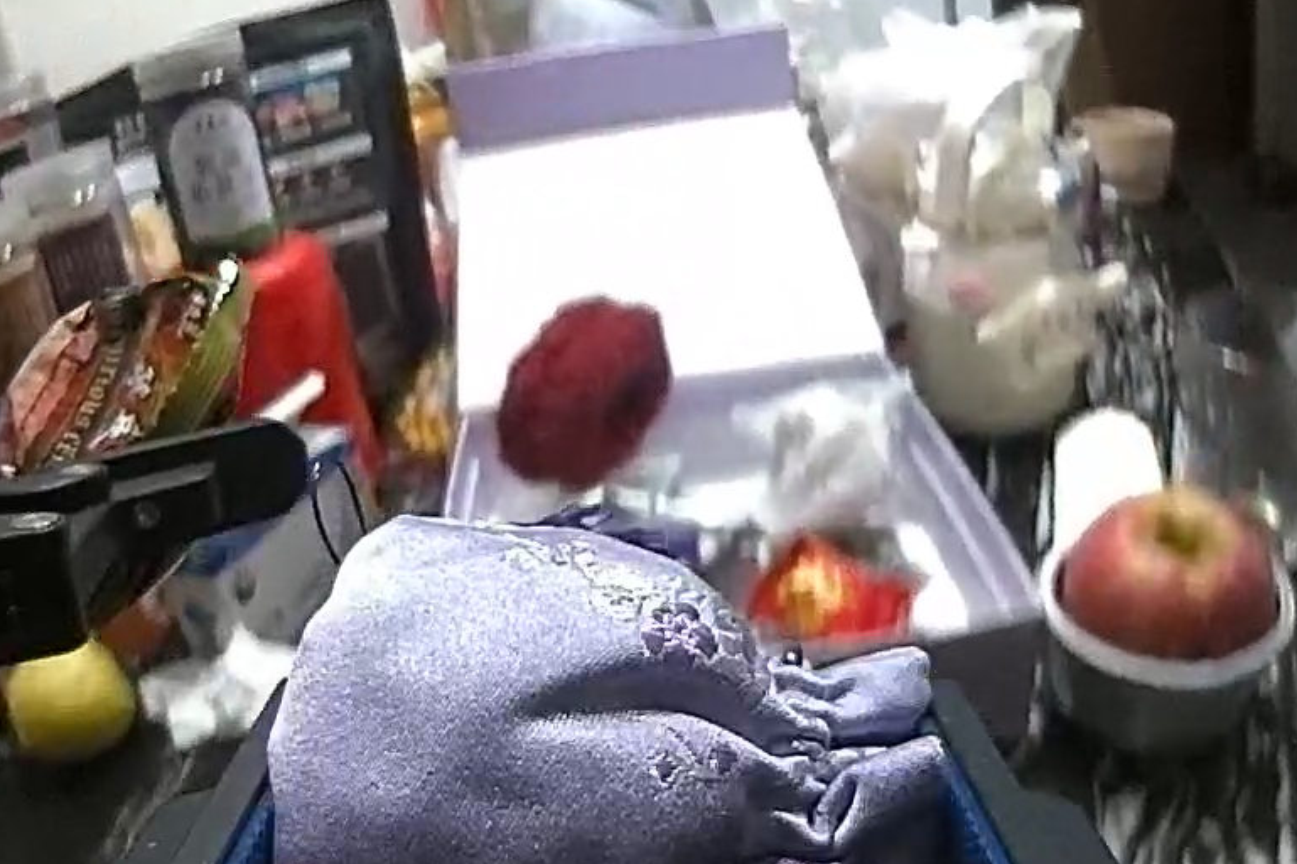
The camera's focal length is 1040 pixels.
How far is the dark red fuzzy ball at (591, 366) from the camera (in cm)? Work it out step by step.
Actual span ≈ 8.7 cm
Edges: (562, 486), (608, 301)
Apparent span = √((608 - 562)² + (486 - 301)²) = 191 px
Distance = focal length × actual span / apparent span = 1040 × 8.7 / 191 = 47.4 cm
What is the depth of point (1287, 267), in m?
2.532
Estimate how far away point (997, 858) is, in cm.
8.3
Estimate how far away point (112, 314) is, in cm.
20.1
